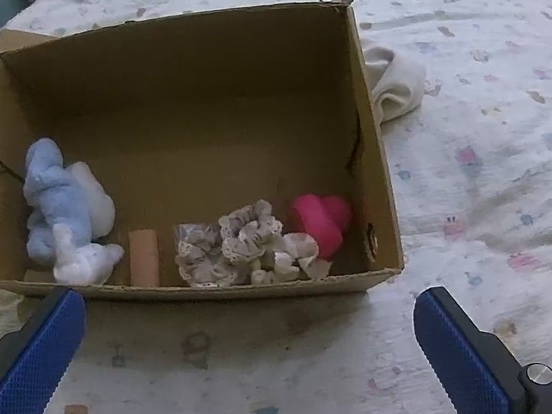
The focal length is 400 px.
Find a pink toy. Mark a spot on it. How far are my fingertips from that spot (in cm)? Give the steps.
Where the fingertips would meet: pixel (256, 288), depth ≈ 12.9 cm
Pink toy: pixel (315, 215), depth ≈ 26.0 cm
Forward = object depth − fingertip depth = 26.0 − 12.9 = 13.1 cm
Right of the fingertips ≈ 4.0 cm
Down from the fingertips ≈ -1.2 cm
Distance = √(forward² + right² + down²) = √(13.1² + 4.0² + (-1.2)²) = 13.7 cm
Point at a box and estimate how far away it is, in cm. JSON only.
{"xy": [196, 116], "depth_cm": 34.7}
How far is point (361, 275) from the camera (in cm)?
18.8
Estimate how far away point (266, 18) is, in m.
0.263
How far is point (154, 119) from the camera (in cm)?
35.1
